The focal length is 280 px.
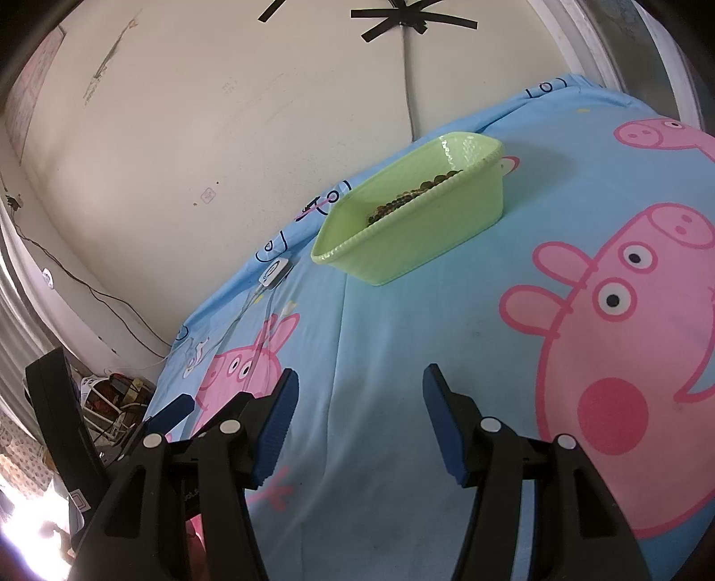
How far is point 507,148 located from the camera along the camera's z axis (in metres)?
0.26

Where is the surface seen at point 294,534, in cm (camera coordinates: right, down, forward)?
(-3.6, 12.7, 11.1)

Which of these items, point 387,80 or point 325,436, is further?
point 387,80

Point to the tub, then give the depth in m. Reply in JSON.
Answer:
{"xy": [416, 233], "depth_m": 0.184}

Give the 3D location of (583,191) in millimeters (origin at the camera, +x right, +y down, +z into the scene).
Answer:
(165, -85, 139)

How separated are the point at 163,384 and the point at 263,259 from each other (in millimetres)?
428

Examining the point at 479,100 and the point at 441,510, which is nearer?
the point at 441,510

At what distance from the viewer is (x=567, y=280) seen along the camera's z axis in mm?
115

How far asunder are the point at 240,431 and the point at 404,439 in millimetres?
80

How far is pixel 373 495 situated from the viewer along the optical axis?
108 millimetres

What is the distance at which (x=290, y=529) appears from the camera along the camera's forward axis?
11.5 centimetres

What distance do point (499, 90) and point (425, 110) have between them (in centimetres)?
14.5

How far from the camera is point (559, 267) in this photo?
12.3 cm

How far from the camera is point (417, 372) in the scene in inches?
5.71

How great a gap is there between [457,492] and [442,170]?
30.4 centimetres

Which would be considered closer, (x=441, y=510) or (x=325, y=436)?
(x=441, y=510)

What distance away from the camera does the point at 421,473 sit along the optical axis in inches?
4.08

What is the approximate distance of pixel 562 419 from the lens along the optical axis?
0.08m
